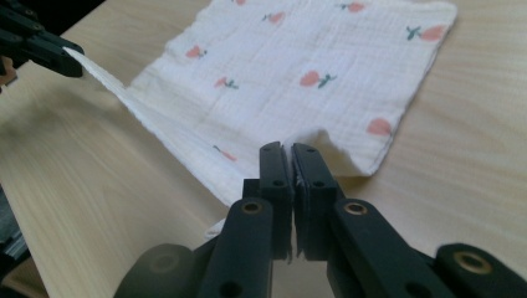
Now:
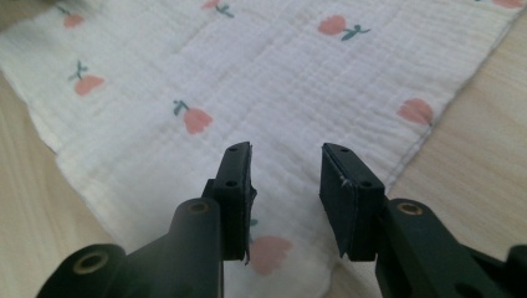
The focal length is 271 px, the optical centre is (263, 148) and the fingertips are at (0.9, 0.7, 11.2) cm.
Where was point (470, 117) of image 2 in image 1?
[420, 122]
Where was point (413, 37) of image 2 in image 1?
[369, 75]
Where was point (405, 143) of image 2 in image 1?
[375, 150]
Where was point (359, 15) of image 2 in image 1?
[328, 67]
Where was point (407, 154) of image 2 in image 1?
[378, 157]
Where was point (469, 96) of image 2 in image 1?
[416, 107]
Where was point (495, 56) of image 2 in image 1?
[429, 76]
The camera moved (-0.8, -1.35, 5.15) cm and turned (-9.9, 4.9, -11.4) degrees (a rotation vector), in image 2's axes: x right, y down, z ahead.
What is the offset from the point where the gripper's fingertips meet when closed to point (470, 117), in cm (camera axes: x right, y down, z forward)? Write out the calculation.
In image 1: (420, 122)
Lens distortion: small
Corrected for the turn = (420, 122) rotated by (9.9, -4.9, 11.4) degrees = (400, 105)
Parallax in x = 400 - 470 = -70 px
Pixels from centre = 400 - 263 = 137 px
Depth = (focal length * move right - pixels from centre * move ahead) / parallax = (271 * (-0.8) - 137 * 5.15) / (-70) = (-216.8 - 705.55) / (-70) = -922.35 / (-70) = 13.2 cm
Right of the camera = (x - centre x) * depth / focal length = (470 - 263) * 13.2 / 271 = 10.1 cm
Down from the camera = (y - centre y) * depth / focal length = (117 - 148) * 13.2 / 271 = -1.5 cm
From the fingertips = (right, down, depth) - fingertips = (10.1, -1.5, 13.2) - (0.9, 0.7, 11.2) = (9.2, -2.2, 2.0) cm
Would the fingertips close on that exact spot? no
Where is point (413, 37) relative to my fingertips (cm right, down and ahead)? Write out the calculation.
In image 1: (369, 75)
Lens distortion: small
Corrected for the turn = (369, 75) rotated by (9.9, -4.9, 11.4) degrees = (365, 47)
Parallax in x = 365 - 413 = -48 px
Pixels from centre = 365 - 263 = 102 px
Depth = (focal length * move right - pixels from centre * move ahead) / parallax = (271 * (-0.8) - 102 * 5.15) / (-48) = (-216.8 - 525.3) / (-48) = -742.1 / (-48) = 15.5 cm
Right of the camera = (x - centre x) * depth / focal length = (413 - 263) * 15.5 / 271 = 8.6 cm
Down from the camera = (y - centre y) * depth / focal length = (37 - 148) * 15.5 / 271 = -6.3 cm
From the fingertips = (right, down, depth) - fingertips = (8.6, -6.3, 15.5) - (0.9, 0.7, 11.2) = (7.7, -7.0, 4.3) cm
Would the fingertips close on that exact spot? no
